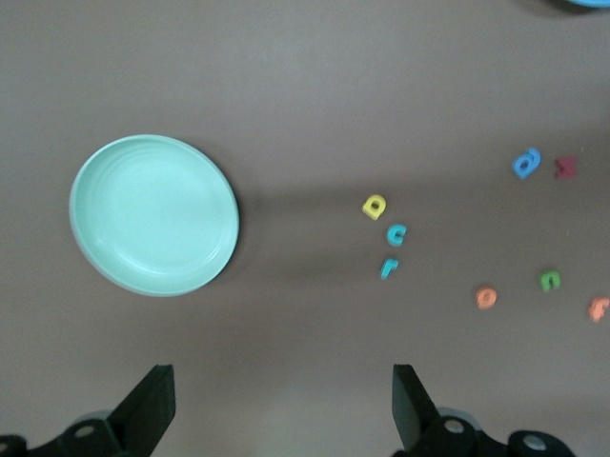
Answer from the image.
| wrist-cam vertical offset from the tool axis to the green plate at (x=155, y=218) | up by 54 mm |
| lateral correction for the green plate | left by 180 mm |
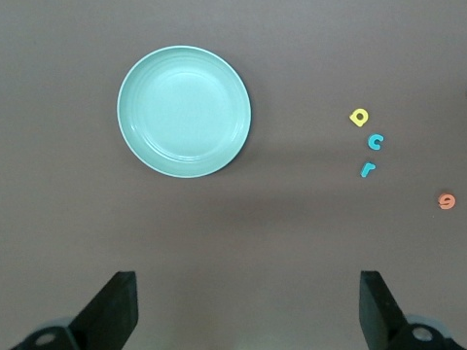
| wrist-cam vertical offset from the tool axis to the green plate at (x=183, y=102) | up by 78 mm |
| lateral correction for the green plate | left by 128 mm |
